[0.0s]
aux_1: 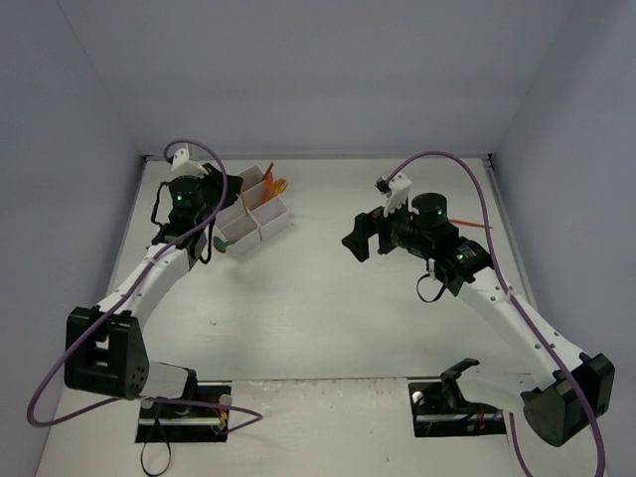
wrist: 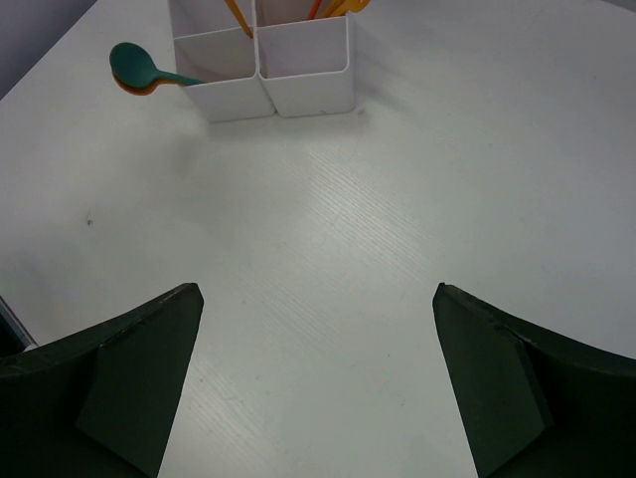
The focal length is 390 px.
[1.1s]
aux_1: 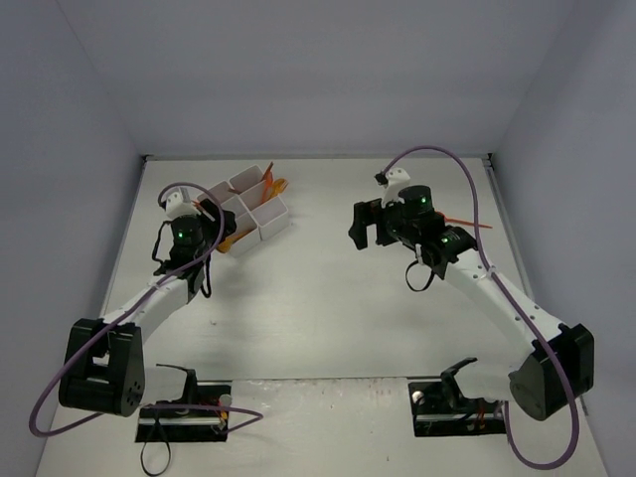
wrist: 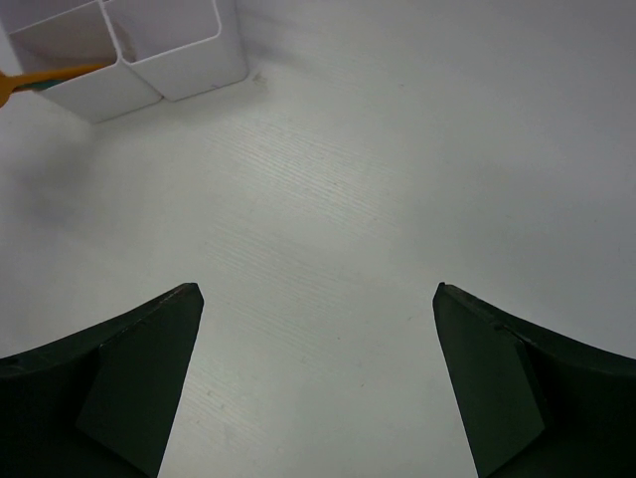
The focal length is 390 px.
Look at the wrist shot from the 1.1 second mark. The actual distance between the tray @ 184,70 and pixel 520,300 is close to 35.6 cm.
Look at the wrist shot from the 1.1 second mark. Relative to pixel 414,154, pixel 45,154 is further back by 7.3 cm.
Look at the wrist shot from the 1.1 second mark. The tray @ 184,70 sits 35.8 cm from the camera.
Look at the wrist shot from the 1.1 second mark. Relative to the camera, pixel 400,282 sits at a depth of 33.8 cm.
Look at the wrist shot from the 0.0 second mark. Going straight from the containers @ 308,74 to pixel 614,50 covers 32.1 cm.
